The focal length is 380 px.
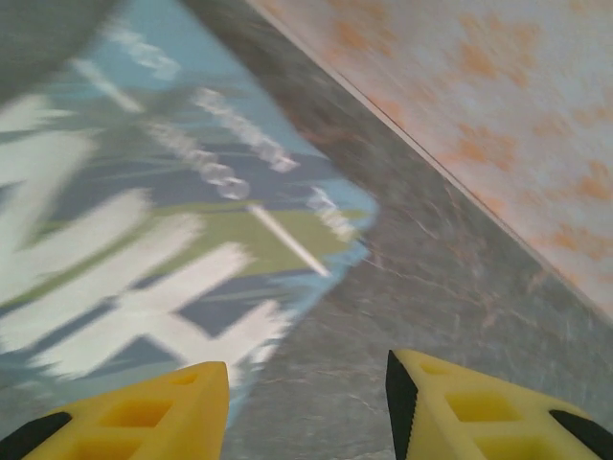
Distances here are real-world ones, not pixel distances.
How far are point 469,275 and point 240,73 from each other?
0.26 meters

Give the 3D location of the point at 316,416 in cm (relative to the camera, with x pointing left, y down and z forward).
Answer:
(-1.1, 14.0, 28.4)

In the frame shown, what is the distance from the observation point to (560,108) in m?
0.24

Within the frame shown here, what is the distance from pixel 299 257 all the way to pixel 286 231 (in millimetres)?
22

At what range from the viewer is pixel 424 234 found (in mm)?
327

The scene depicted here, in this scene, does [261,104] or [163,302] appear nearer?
[163,302]

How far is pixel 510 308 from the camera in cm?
36.5

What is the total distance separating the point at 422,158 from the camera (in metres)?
0.33

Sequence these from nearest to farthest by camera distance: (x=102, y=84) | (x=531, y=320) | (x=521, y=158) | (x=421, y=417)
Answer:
(x=421, y=417) → (x=102, y=84) → (x=521, y=158) → (x=531, y=320)

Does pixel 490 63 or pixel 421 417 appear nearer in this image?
pixel 421 417

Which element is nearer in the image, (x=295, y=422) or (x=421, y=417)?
(x=421, y=417)

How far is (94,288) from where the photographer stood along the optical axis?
230 mm

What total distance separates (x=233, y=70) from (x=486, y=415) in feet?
0.86

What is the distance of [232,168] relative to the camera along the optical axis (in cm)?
26.4

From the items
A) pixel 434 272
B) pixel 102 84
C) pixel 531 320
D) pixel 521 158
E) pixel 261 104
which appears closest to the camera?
pixel 102 84

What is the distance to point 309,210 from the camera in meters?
0.29

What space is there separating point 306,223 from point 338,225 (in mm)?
27

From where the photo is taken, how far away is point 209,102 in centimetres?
26.0

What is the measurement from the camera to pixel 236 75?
0.27 meters

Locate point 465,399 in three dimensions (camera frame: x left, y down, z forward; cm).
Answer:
(-2.9, 3.0, 6.6)

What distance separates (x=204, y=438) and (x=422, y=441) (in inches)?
1.63

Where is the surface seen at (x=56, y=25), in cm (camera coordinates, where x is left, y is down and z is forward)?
(14.9, -12.5, 22.6)
